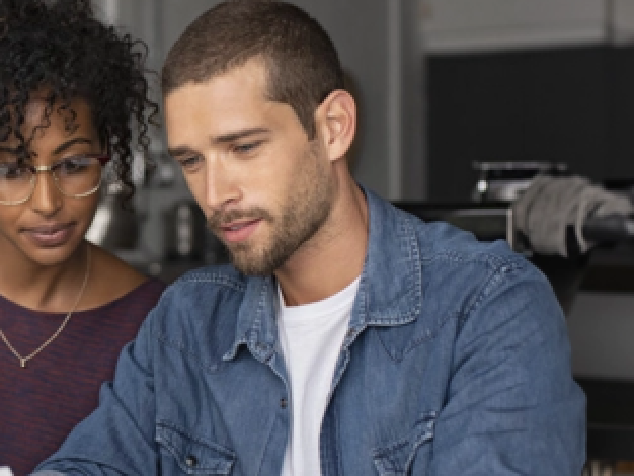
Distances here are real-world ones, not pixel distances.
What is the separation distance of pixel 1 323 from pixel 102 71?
1.09 feet

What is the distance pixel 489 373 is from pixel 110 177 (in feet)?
2.43

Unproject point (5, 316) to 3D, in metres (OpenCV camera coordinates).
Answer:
(-0.38, 0.10, 1.68)

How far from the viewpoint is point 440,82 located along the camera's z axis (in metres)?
7.90

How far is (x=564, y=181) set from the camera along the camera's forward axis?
7.08ft

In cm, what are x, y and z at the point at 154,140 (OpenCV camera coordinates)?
(-65, -39, 558)

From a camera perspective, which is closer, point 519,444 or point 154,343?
point 519,444

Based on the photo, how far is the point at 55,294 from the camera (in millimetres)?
1702

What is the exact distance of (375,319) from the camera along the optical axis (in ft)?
4.37

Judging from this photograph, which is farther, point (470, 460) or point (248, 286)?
point (248, 286)

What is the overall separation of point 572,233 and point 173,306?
799 millimetres

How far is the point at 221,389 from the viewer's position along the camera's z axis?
140 cm

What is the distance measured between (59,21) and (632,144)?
6.19 m

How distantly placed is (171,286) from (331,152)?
0.83ft

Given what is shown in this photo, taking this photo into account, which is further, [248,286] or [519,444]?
[248,286]

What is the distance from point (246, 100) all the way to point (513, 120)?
6.54 metres

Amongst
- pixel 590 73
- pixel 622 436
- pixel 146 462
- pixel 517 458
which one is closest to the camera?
pixel 517 458

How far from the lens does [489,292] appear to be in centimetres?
128

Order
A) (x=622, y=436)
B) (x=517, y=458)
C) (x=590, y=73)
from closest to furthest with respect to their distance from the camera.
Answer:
(x=517, y=458)
(x=622, y=436)
(x=590, y=73)

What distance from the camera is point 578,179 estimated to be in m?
2.23

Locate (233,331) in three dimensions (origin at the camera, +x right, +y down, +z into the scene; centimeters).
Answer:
(-9, 10, 144)

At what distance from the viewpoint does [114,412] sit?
57.0 inches

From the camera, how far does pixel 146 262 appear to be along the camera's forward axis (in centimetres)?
477
